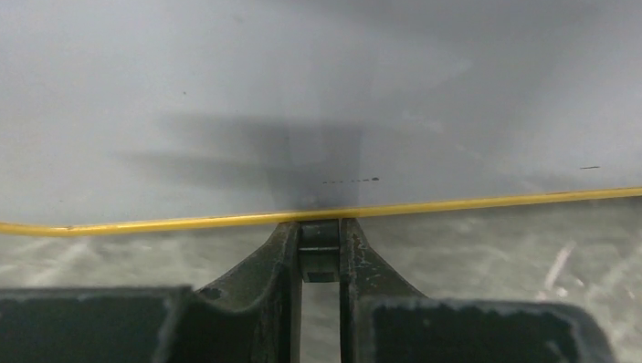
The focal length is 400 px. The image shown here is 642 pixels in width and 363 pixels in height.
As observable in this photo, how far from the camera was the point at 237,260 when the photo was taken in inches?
6.10

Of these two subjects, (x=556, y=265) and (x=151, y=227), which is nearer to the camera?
(x=151, y=227)

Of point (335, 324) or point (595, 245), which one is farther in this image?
point (595, 245)

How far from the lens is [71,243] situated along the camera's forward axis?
14.8 cm

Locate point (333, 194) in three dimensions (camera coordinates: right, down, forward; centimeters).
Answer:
(0.5, 0.5, 15.3)

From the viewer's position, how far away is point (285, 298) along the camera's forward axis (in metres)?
0.075

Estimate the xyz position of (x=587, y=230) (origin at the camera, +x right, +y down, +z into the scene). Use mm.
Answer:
(117, 21, 166)

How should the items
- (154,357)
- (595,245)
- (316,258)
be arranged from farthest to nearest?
1. (595,245)
2. (316,258)
3. (154,357)

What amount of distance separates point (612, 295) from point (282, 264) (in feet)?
0.550

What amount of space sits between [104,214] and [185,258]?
0.108ft

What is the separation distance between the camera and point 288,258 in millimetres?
103

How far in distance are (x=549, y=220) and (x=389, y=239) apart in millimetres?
71

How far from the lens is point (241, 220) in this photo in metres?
0.151

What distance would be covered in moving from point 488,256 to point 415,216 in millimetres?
39

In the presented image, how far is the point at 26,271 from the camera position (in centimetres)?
14.9

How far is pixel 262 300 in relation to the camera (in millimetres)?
73

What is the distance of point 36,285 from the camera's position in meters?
0.151

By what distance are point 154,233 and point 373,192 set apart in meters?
0.083

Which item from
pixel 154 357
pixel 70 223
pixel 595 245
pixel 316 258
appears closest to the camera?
pixel 154 357

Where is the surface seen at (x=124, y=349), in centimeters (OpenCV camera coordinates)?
(-1.6, 1.4, 3.3)

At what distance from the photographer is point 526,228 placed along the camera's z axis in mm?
163

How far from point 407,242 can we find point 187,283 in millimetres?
88

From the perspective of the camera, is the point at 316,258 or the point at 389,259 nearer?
the point at 316,258
